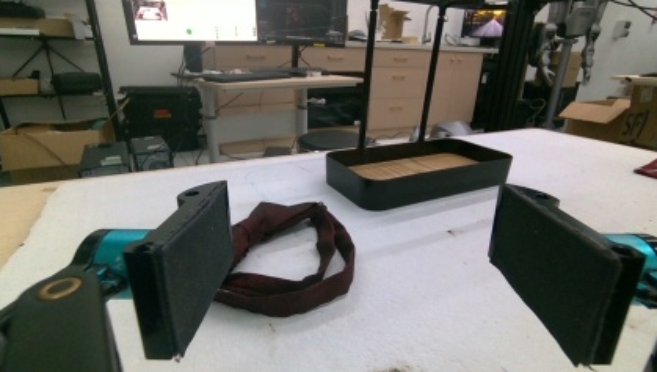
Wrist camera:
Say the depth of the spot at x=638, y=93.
Approximately 1.80 meters
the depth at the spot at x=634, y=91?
Approximately 1.80 meters
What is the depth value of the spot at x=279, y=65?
Approximately 2.51 meters
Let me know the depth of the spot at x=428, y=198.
Approximately 0.33 meters
